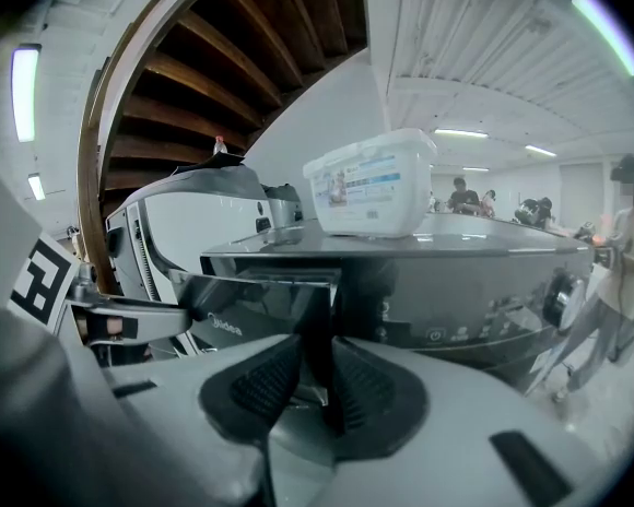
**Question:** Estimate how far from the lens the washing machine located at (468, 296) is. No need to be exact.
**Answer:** 104 mm

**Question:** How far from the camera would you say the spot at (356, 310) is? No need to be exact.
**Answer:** 140 mm

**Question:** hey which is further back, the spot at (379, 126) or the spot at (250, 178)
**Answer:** the spot at (379, 126)

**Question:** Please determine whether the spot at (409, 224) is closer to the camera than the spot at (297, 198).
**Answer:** yes

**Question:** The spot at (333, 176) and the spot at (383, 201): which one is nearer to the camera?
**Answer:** the spot at (383, 201)

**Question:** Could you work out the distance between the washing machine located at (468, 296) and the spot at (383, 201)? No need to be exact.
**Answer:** 114 mm

